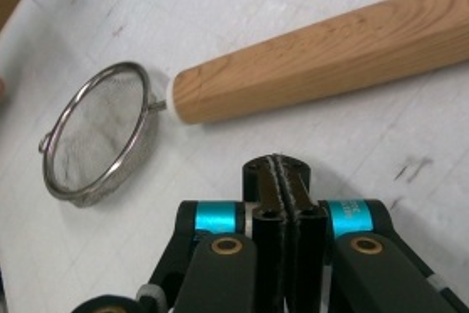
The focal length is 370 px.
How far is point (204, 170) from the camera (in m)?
0.136
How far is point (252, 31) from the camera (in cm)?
14.6
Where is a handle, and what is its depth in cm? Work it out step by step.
Pixel: (382, 47)
Edges: (369, 5), (391, 80)
Size in pixels = √((391 − 369)² + (80 − 5)²) = 78 px
True size ≈ 2.1 cm
Depth = focal length × true size / size in pixels = 370 × 2.1 / 78 = 10.0 cm
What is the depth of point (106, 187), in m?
0.157
